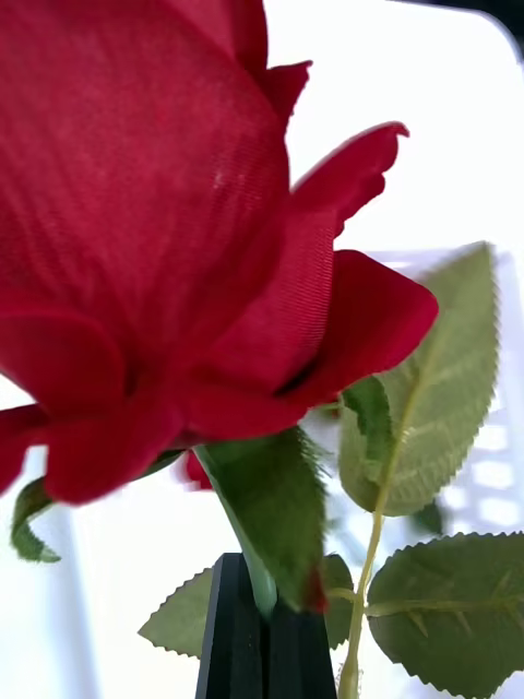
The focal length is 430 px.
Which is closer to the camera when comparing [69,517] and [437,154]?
[69,517]

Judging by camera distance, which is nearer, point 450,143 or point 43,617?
point 43,617

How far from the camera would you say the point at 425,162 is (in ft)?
1.189

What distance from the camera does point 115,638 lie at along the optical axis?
0.853ft

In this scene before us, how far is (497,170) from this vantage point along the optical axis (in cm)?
38.8

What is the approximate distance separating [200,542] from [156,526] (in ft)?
0.101

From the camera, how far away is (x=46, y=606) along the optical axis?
0.256 metres

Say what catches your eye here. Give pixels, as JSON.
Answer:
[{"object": "red flower", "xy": [164, 241]}]

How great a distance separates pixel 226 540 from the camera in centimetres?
28.3

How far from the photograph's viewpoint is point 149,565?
270 millimetres

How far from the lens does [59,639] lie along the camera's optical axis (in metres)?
0.257

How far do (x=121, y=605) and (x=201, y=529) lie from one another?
65 millimetres

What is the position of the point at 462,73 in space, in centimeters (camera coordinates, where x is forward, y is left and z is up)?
(38.1, -18.5, 24.9)

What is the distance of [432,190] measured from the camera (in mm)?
363

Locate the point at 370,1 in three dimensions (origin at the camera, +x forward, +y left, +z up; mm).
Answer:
(353, -95, 291)

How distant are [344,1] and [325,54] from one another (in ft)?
0.171

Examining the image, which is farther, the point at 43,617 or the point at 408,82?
the point at 408,82

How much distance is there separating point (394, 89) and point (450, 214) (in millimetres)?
115
